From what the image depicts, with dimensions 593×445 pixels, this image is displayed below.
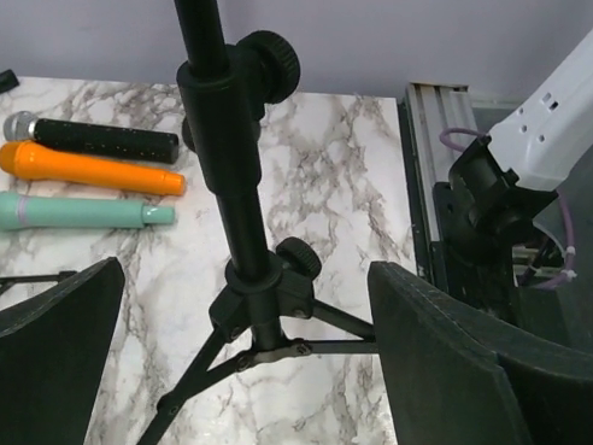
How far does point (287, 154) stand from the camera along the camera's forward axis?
64.0cm

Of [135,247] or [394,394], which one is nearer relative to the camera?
[394,394]

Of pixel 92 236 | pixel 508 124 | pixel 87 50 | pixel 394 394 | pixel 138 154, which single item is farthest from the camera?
pixel 87 50

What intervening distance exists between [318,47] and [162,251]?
0.380 metres

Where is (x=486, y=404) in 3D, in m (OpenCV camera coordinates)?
(0.030, 0.029, 0.077)

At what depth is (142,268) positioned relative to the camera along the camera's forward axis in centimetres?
52.0

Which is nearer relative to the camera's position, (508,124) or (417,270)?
(508,124)

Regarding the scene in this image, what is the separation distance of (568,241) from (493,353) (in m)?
0.563

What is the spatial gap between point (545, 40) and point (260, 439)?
2.097 feet

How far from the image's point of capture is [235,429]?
0.425 meters

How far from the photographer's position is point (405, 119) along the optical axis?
0.704 meters

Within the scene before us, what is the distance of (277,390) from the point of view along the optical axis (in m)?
0.449

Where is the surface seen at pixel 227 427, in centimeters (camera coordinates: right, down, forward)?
(-6.3, 18.6, 42.6)

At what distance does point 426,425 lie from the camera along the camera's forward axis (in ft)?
0.342

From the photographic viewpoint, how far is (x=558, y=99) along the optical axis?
1.255 feet

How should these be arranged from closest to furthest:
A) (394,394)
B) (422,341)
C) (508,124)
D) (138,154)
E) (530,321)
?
(422,341) → (394,394) → (508,124) → (530,321) → (138,154)

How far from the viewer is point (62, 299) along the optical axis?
0.345 feet

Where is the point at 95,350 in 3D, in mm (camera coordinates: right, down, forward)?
(-55, 35, 125)

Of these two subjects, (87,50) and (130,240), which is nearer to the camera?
(130,240)

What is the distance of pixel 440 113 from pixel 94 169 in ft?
1.609

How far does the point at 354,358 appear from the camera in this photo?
472 millimetres

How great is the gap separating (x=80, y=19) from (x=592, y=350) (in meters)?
0.767

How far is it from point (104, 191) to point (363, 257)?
331mm
